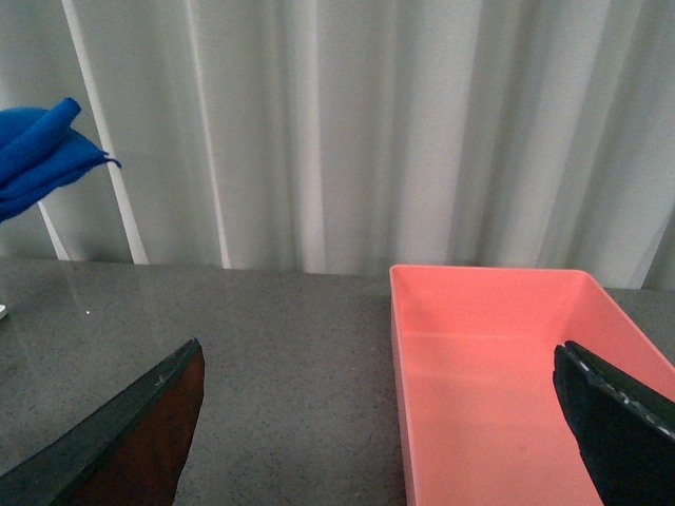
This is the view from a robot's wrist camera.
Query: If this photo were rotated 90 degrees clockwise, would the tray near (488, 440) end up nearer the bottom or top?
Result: bottom
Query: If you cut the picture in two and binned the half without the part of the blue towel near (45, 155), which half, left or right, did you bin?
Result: right
